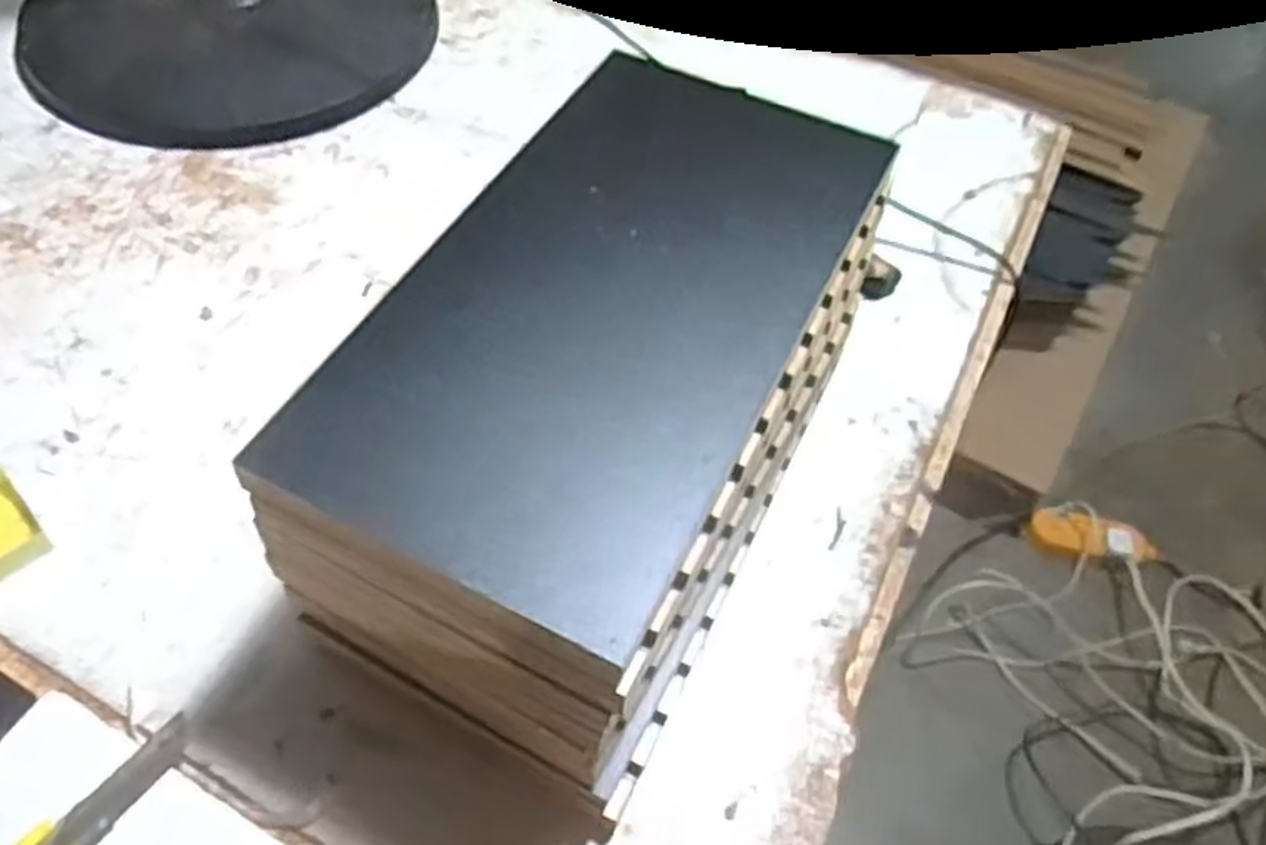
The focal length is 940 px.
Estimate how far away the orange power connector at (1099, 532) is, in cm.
144.7
